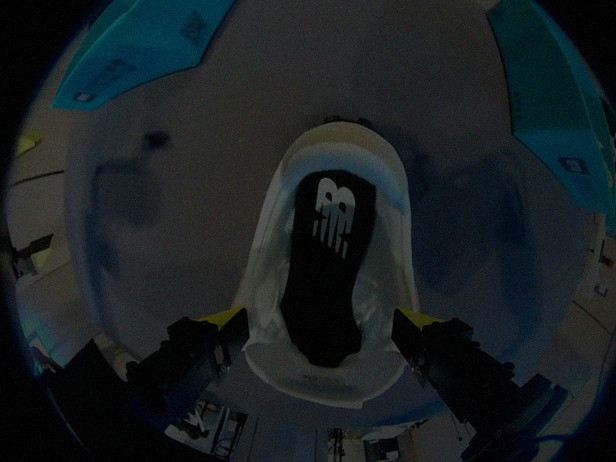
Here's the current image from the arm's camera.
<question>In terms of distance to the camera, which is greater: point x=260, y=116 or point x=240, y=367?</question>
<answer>The more distant is point x=240, y=367.</answer>
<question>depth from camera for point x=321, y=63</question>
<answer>That's 14.8 centimeters.</answer>
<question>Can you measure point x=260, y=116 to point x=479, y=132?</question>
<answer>It comes to 24.2 centimeters.</answer>
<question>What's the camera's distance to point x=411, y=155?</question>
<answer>Around 17.1 centimeters.</answer>
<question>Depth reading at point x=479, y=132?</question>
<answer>Estimated at 15.7 centimeters.</answer>
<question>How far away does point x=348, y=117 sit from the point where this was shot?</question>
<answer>Around 16.5 centimeters.</answer>
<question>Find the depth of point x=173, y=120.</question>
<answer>16.4 centimeters.</answer>
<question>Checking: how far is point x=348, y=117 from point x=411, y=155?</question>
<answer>About 7.0 centimeters.</answer>
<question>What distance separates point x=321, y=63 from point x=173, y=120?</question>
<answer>I get 18.1 centimeters.</answer>
